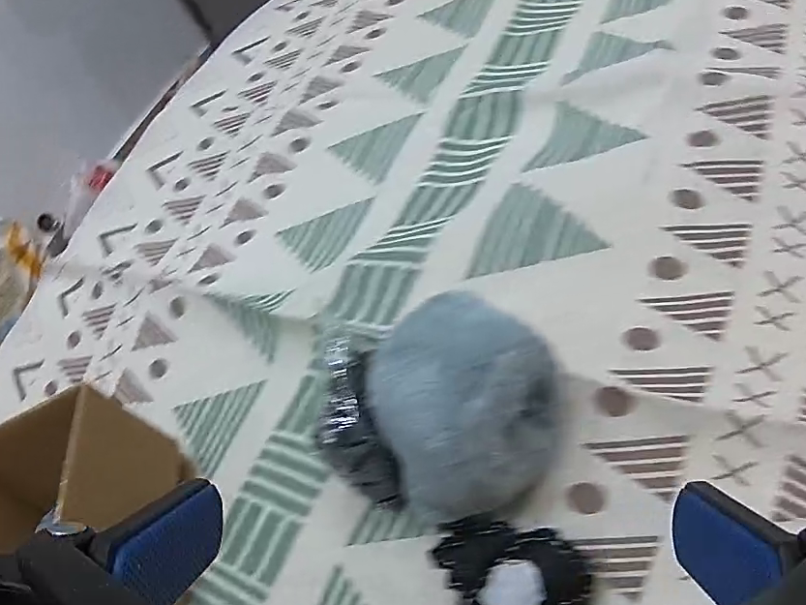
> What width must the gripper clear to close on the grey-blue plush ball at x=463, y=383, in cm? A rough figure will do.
About 8 centimetres.
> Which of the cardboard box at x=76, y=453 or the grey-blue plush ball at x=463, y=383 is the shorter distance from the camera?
The grey-blue plush ball.
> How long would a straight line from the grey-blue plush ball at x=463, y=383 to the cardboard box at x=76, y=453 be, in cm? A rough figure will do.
About 20 centimetres.
